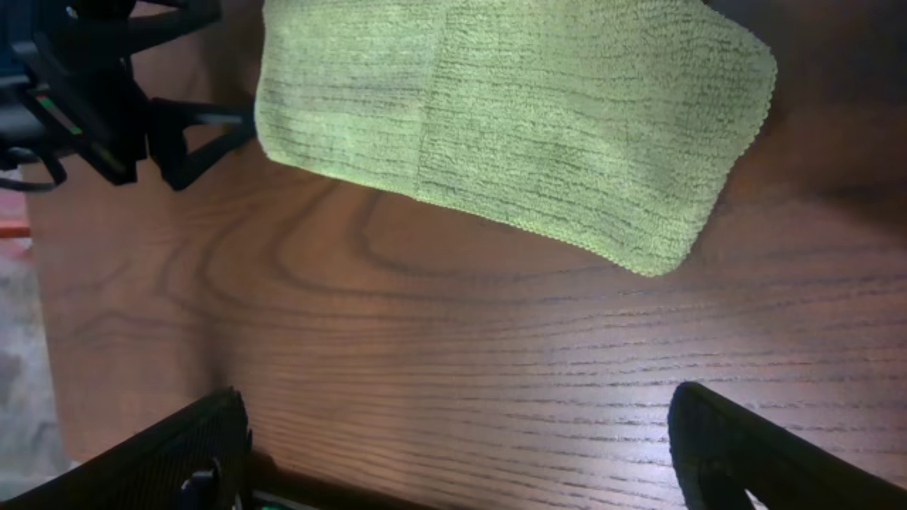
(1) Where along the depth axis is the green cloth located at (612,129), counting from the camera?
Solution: About 182 millimetres from the camera.
